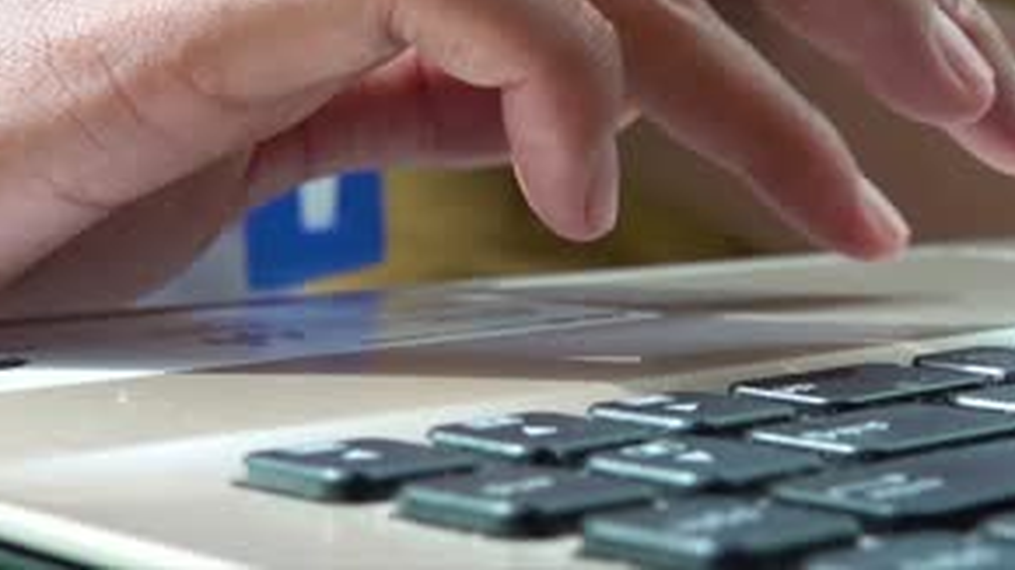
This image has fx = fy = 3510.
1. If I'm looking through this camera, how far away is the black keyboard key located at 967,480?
~0.237 metres.
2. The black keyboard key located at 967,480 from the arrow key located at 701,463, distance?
~0.018 metres.
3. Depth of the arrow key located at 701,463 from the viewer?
~0.239 metres.
